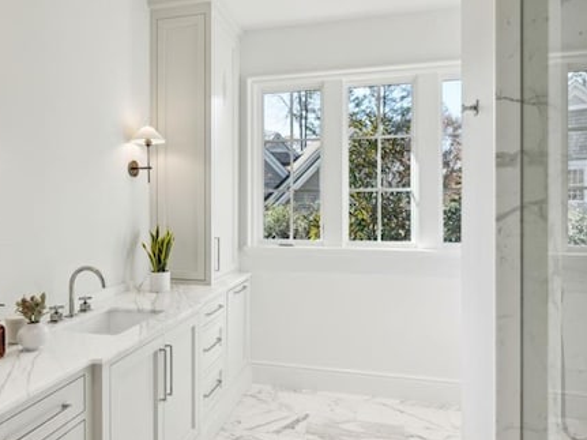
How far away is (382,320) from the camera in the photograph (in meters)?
3.21

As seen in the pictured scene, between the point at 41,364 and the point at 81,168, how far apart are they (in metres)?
1.11

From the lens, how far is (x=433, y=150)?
10.3 feet

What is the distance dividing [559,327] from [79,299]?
6.53 ft

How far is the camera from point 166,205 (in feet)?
9.37

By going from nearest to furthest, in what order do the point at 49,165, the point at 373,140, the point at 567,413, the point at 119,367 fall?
the point at 567,413 < the point at 119,367 < the point at 49,165 < the point at 373,140

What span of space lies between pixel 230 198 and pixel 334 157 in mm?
830

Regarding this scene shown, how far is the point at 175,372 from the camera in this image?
6.63 feet

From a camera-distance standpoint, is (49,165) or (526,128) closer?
(526,128)

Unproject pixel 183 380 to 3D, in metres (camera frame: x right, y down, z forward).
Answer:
(-0.53, 0.77, 2.12)

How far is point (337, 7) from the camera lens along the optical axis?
296cm

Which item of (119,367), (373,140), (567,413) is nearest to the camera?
(567,413)

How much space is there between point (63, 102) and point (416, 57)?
229cm

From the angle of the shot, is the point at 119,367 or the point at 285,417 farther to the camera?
the point at 285,417

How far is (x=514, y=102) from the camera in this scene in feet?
4.57

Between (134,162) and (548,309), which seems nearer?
(548,309)

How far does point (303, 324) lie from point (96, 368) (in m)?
2.02

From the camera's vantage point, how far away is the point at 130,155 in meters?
2.62

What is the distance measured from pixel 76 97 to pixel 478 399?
224cm

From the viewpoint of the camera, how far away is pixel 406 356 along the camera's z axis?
10.4ft

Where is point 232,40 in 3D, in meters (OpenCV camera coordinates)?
(-0.45, -1.32, 3.14)

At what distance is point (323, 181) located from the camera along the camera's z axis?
10.9 feet

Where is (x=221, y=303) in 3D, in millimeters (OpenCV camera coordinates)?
(-450, 509, 2710)
